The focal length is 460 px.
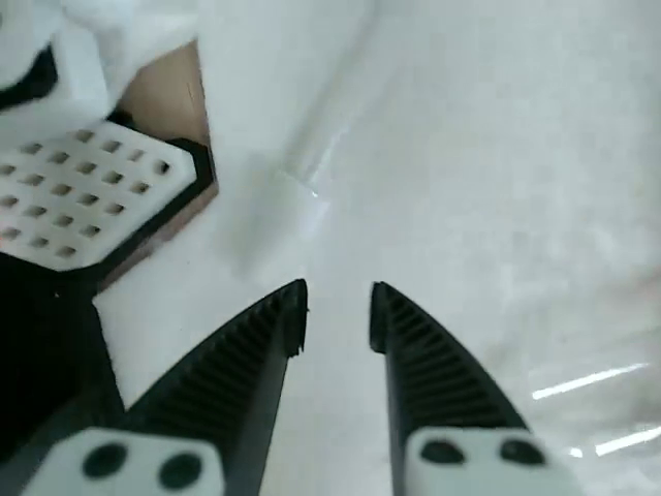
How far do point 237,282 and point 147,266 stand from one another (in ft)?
0.118

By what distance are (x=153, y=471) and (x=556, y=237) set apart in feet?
0.572

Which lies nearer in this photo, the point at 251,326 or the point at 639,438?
the point at 251,326

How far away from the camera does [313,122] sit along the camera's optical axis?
7.24 inches

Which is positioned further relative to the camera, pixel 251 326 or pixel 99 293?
pixel 99 293

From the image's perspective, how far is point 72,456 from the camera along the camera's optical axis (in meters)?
0.072

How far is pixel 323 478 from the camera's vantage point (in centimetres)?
18.8

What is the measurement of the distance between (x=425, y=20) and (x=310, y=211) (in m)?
0.088

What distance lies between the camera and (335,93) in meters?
0.184

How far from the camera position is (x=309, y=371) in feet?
0.606

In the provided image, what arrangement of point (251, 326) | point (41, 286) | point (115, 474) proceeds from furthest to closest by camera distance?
point (41, 286)
point (251, 326)
point (115, 474)

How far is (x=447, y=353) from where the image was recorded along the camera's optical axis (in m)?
0.106

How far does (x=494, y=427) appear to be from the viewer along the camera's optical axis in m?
0.084

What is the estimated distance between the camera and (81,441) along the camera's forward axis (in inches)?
2.92

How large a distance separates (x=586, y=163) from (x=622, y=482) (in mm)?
136

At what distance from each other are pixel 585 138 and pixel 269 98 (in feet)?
0.424

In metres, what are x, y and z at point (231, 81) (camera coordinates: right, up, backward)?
(-0.042, 0.066, -0.183)

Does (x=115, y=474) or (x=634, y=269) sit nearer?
(x=115, y=474)

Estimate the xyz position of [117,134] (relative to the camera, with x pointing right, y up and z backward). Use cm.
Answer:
(-8.3, 4.3, -17.5)

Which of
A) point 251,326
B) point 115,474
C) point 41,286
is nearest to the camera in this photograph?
point 115,474

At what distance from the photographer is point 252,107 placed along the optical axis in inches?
7.26

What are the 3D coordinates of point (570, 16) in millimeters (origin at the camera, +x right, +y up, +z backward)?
(93, 93, -187)
